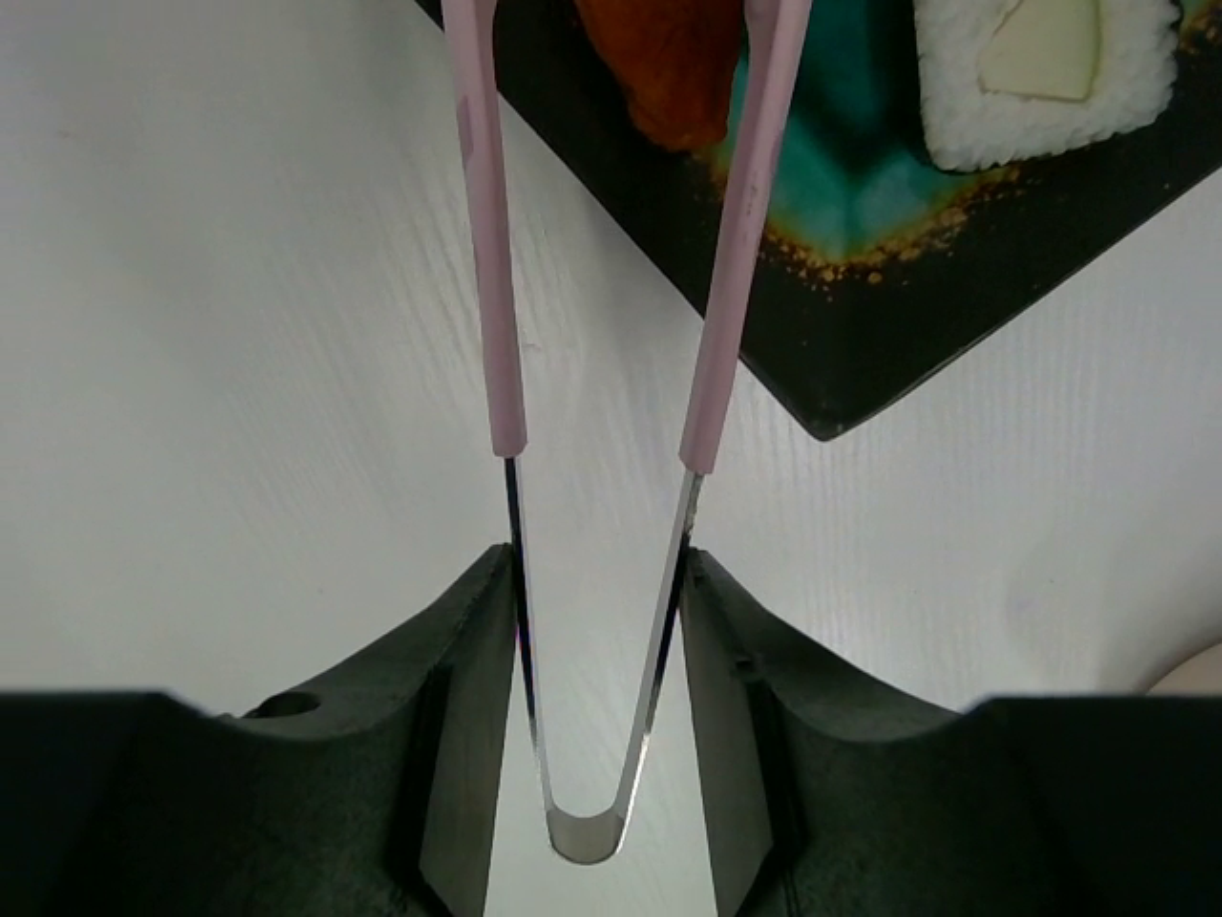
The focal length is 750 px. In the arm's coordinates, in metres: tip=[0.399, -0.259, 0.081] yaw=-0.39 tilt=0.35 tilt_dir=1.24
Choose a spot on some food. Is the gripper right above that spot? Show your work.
Food: at (1024, 77)
Going straight down, the gripper lands at: (613, 416)
Gap right in the image ~ 0.071 m
Gap up in the image ~ 0.087 m
Image right, in the arm's axes = (cos(yaw), sin(yaw)) = (cos(-0.39), sin(-0.39)) = (0.925, -0.380)
Image up, in the arm's axes = (-sin(yaw), cos(yaw)) = (0.380, 0.925)
Move = gap right * image right + gap up * image up = 0.071 * (0.925, -0.380) + 0.087 * (0.380, 0.925) = (0.099, 0.053) m
New position = tip + move = (0.399, -0.259) + (0.099, 0.053) = (0.498, -0.206) m
Length of the move = sqrt(0.099**2 + 0.053**2) = 0.112 m
Lined up (within 0.02 m)? 0.112 >= 0.02, so no
